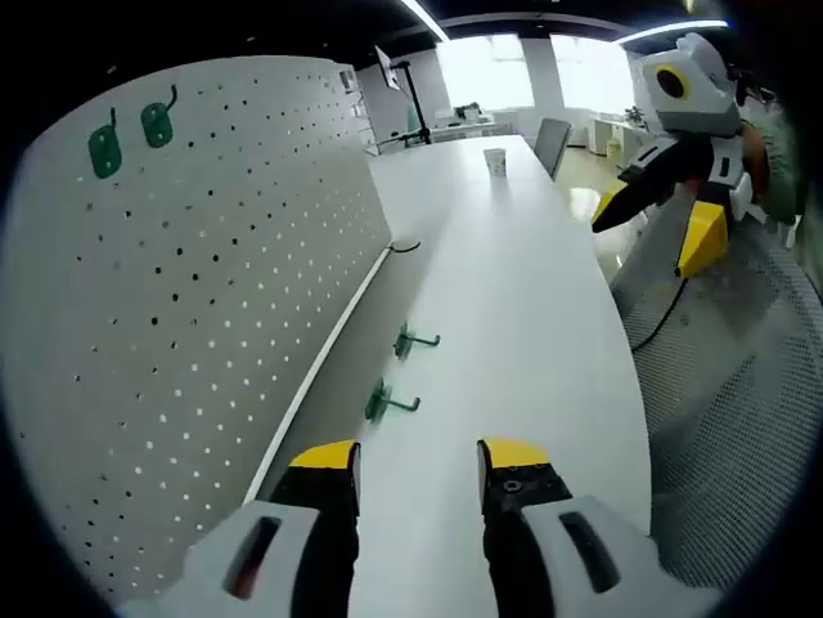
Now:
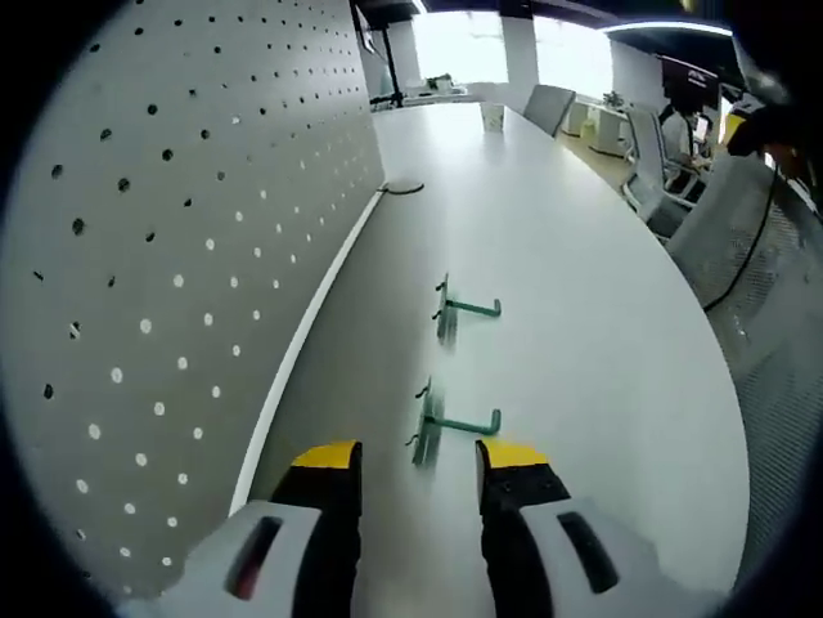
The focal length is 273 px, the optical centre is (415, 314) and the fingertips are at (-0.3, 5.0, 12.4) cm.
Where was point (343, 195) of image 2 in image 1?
[348, 259]
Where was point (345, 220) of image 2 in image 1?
[348, 284]
